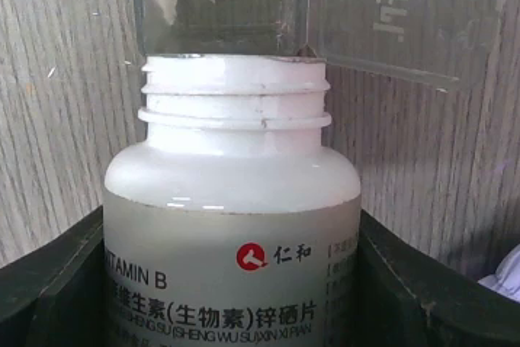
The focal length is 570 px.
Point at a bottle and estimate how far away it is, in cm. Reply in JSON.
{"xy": [233, 214], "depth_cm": 9.1}
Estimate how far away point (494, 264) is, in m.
0.192
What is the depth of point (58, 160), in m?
0.172
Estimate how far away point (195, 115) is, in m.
0.097
